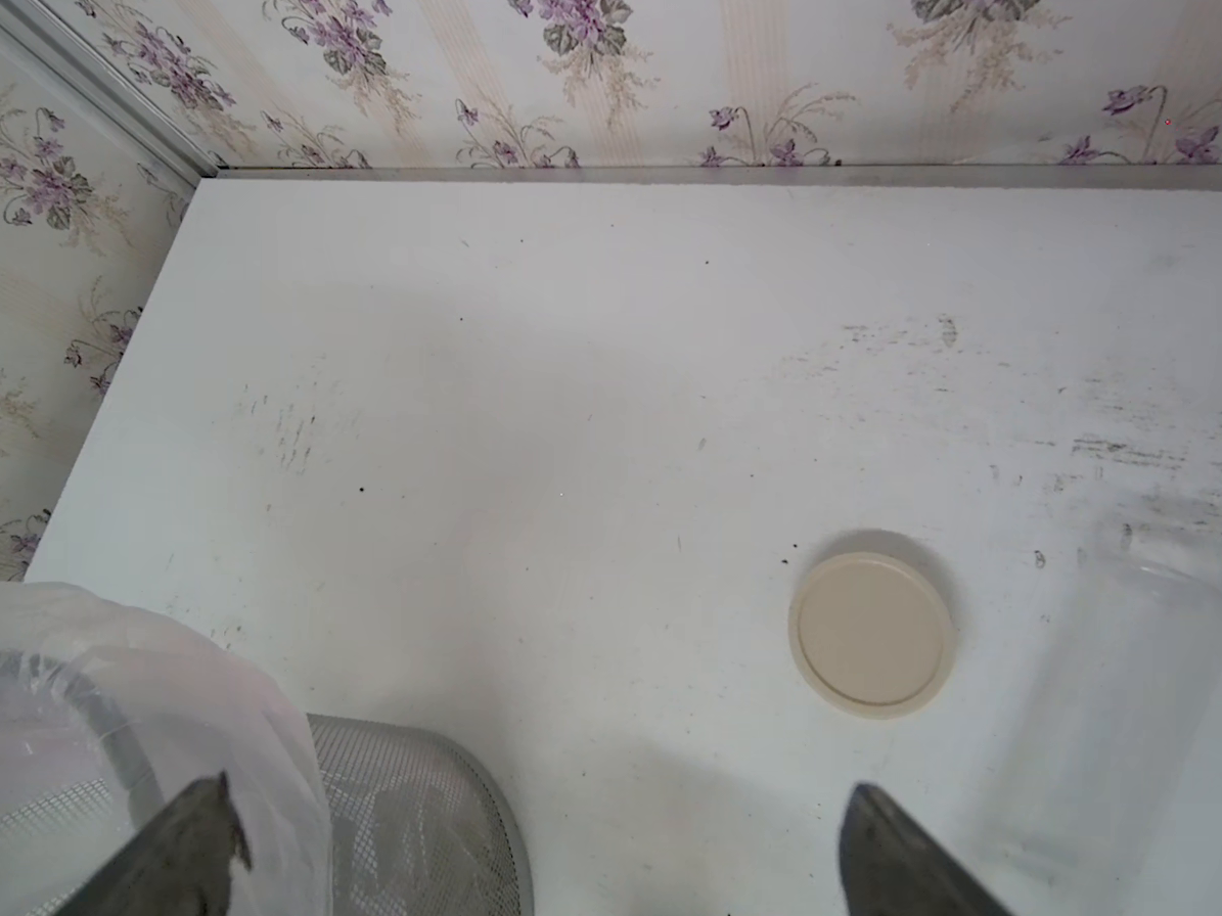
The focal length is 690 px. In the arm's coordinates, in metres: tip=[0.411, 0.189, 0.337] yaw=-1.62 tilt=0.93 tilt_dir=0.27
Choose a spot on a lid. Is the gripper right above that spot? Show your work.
Lid: at (872, 633)
Spot straight below the gripper: (766, 771)
Gap right in the image ≈ 0.063 m
Gap up in the image ≈ 0.065 m
Image right, in the arm's axes = (cos(yaw), sin(yaw)) = (cos(-1.62), sin(-1.62)) = (-0.049, -0.999)
Image up, in the arm's axes = (-sin(yaw), cos(yaw)) = (0.999, -0.049)
Move = gap right * image right + gap up * image up = 0.063 * (-0.049, -0.999) + 0.065 * (0.999, -0.049) = (0.062, -0.066) m
Goal = tip + move = (0.411, 0.189) + (0.062, -0.066) = (0.473, 0.123) m
Distance to move = sqrt(0.062^2 + (-0.066)^2) = 0.091 m
Lined up (within 0.02 m)? 0.091 >= 0.02, so no
